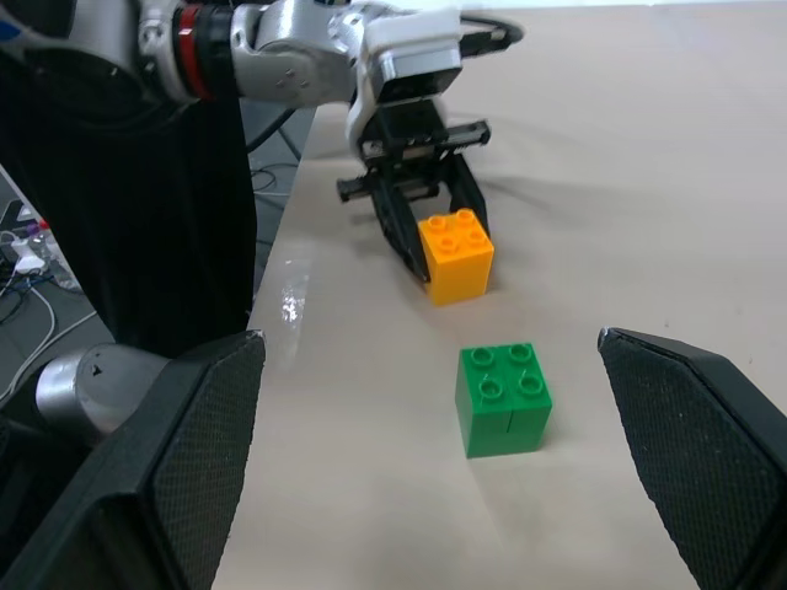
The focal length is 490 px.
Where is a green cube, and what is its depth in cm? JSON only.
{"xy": [504, 402], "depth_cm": 17.9}
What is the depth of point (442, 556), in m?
0.175
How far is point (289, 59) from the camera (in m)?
0.272
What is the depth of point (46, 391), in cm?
36.7
